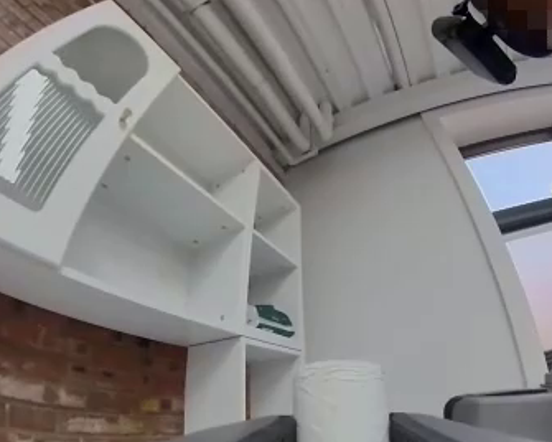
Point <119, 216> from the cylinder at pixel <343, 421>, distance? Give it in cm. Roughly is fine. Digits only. 81
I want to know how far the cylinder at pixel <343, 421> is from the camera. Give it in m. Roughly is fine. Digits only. 0.08
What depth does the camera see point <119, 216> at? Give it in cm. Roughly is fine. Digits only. 72
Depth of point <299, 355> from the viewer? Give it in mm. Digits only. 741
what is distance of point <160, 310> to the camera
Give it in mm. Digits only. 457
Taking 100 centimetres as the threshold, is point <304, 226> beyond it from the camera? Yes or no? yes
